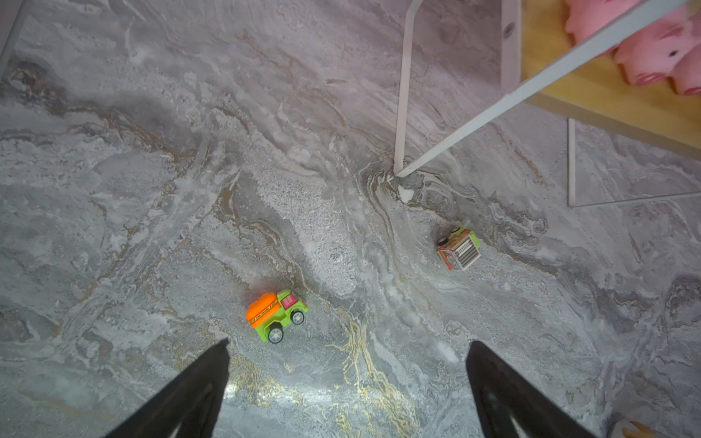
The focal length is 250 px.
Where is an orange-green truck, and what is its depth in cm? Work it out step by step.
Location: (276, 314)
Edges: (261, 296), (287, 326)
Apparent size = sqrt((287 - 261)^2 + (326 - 296)^2) = 40 px
Physical size: about 3.4 cm
Depth = focal length * physical size / apparent size = 250 * 3.4 / 40 = 21.2 cm
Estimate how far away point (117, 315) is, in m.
0.209
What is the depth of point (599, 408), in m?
0.339
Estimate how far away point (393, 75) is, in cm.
30.6
